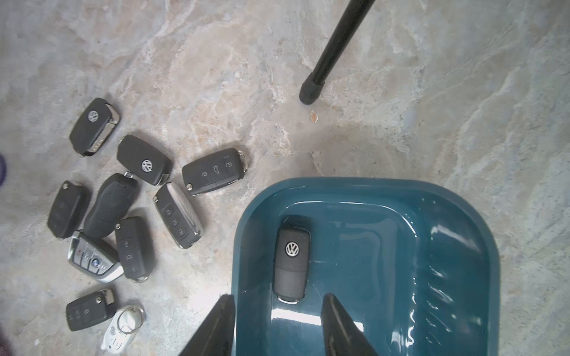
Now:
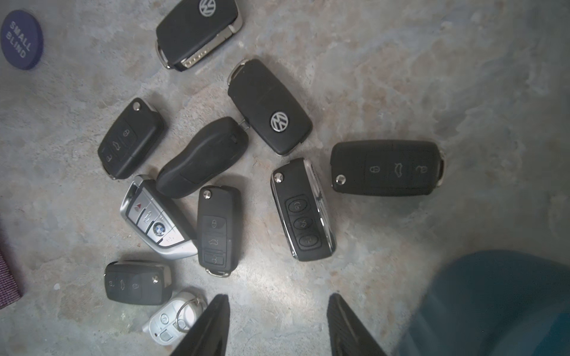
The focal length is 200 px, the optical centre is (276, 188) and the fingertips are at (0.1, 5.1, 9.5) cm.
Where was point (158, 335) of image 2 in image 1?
[112, 346]
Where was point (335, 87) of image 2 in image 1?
[180, 134]
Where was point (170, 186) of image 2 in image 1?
[93, 229]
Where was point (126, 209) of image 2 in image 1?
[72, 257]
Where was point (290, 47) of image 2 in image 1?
[150, 121]
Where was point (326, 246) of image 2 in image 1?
[191, 232]
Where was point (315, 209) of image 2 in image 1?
[178, 210]
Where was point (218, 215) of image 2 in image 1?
[128, 237]
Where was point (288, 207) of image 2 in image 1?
[165, 215]
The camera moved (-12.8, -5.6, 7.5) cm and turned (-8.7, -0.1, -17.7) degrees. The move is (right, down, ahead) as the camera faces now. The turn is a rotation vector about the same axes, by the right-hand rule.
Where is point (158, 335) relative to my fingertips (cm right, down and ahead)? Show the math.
In image 1: (112, 346)
Lens distortion: small
Without the rotation = (112, 346) rotated by (8.7, 0.1, 17.7) degrees = (93, 252)
Parallax in y = 252 − 335 = -83 px
Pixels from centre = 252 − 188 = 64 px
Depth = (focal length × move down − pixels from centre × move ahead) ÷ parallax = (200 × (-5.6) − 64 × 7.5) ÷ (-83) = (-1120 − 480) ÷ (-83) = -1600 ÷ (-83) = 19.3 cm
Right of the camera ≈ -11.4 cm
Down from the camera ≈ 13.3 cm
Offset = (right, down, depth) − fingertips = (-11.4, 13.3, 19.3) − (0.1, 5.1, 9.5) = (-11.5, 8.2, 9.8) cm
Would the fingertips close on that exact spot? no
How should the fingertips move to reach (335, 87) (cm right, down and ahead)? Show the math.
In image 1: (180, 134)
Lens distortion: small
Without the rotation = (180, 134) rotated by (8.7, 0.1, 17.7) degrees = (201, 71)
Parallax in x = 201 − 335 = -134 px
Pixels from centre = 201 − 276 = -75 px
Depth = (focal length × move right − pixels from centre × move ahead) ÷ parallax = (200 × (-12.8) − (-75) × 7.5) ÷ (-134) = (-2560 − (-562.5)) ÷ (-134) = -1997.5 ÷ (-134) = 14.9 cm
Right of the camera ≈ 4.4 cm
Down from the camera ≈ -7.0 cm
Offset = (right, down, depth) − fingertips = (4.4, -7.0, 14.9) − (0.1, 5.1, 9.5) = (4.3, -12.1, 5.4) cm
Would the fingertips close on that exact spot? no
